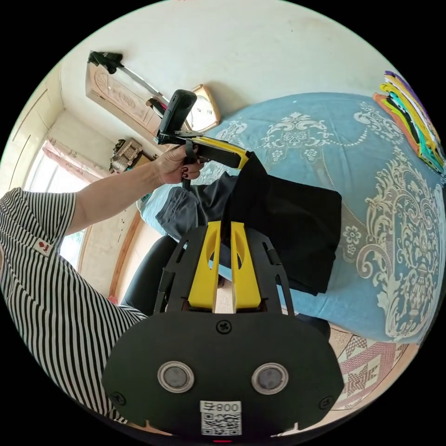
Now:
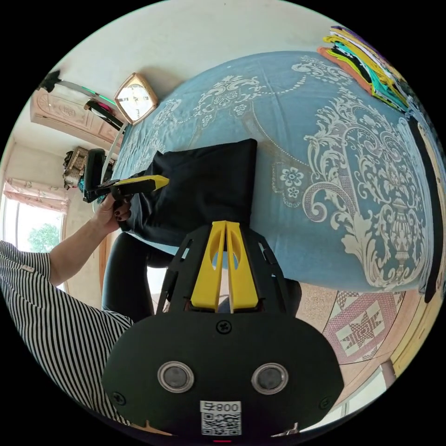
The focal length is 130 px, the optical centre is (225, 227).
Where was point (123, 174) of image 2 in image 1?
hidden
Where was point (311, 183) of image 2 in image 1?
[365, 244]
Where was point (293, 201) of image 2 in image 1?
[350, 257]
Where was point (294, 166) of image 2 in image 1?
[355, 225]
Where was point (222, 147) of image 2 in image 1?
[295, 189]
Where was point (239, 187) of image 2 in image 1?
[308, 234]
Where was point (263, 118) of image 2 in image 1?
[332, 170]
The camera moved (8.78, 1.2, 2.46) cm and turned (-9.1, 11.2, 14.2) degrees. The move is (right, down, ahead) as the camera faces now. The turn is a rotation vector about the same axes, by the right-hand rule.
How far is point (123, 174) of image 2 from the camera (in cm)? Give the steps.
Match in image 1: hidden, so can't triangulate
Estimated depth ≈ 60.2 cm
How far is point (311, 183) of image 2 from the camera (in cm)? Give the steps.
Match in image 1: (365, 244)
Lens distortion: too large to triangulate
Estimated depth ≈ 18.1 cm
